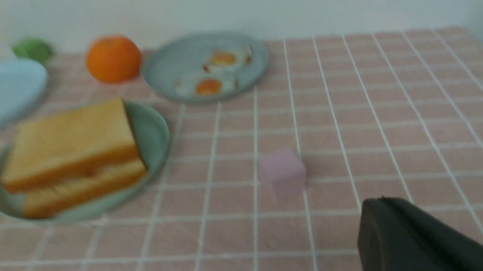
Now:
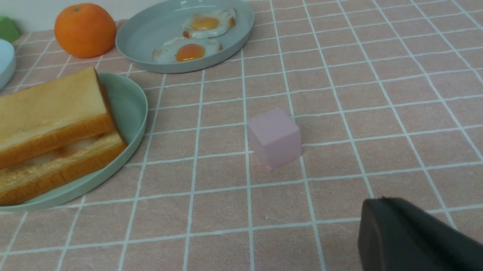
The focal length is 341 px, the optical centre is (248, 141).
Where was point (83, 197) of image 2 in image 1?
[104, 215]
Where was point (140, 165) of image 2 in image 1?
[158, 189]
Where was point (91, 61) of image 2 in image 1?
[117, 87]
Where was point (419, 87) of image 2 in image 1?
[416, 133]
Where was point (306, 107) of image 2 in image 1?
[311, 144]
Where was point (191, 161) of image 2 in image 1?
[205, 188]
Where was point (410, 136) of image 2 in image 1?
[404, 178]
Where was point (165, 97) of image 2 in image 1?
[183, 126]
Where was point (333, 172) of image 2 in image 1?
[333, 207]
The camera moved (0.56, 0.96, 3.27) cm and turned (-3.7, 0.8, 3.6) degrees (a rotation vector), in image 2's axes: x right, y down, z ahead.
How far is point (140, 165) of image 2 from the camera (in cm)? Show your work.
Match in image 1: (158, 189)
Lens distortion: small
With the camera's turn undone = (158, 189) rotated by (3.7, -0.8, -3.6) degrees = (156, 173)
Parallax in x = 156 - 140 = 16 px
Pixels from centre = 156 - 248 = -92 px
Depth = (focal length * move right - pixels from centre * move ahead) / parallax = (341 * 0.56 - (-92) * 3.27) / 16 = (190.96 - (-300.84)) / 16 = 491.8 / 16 = 30.7 cm
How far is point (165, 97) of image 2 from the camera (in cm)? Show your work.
Match in image 1: (183, 126)
Lens distortion: small
With the camera's turn undone = (183, 126) rotated by (3.7, -0.8, -3.6) degrees = (176, 108)
Parallax in x = 176 - 165 = 11 px
Pixels from centre = 176 - 248 = -72 px
Depth = (focal length * move right - pixels from centre * move ahead) / parallax = (341 * 0.56 - (-72) * 3.27) / 11 = (190.96 - (-235.44)) / 11 = 426.4 / 11 = 38.8 cm
